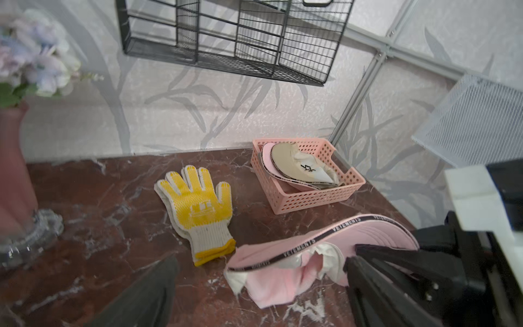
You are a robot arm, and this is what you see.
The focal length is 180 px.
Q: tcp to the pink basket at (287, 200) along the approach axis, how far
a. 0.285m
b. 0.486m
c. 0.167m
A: a
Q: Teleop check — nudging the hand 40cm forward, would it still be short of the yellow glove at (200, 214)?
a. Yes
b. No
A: b
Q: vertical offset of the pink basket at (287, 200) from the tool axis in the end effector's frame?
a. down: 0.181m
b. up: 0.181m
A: a
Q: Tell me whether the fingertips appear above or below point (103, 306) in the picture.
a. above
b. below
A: a
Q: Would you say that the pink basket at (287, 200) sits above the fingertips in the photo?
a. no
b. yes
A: b
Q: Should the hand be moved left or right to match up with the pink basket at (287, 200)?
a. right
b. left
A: a
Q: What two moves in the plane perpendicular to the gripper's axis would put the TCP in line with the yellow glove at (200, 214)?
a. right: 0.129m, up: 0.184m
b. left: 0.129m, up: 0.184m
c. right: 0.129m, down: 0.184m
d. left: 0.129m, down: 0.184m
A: d
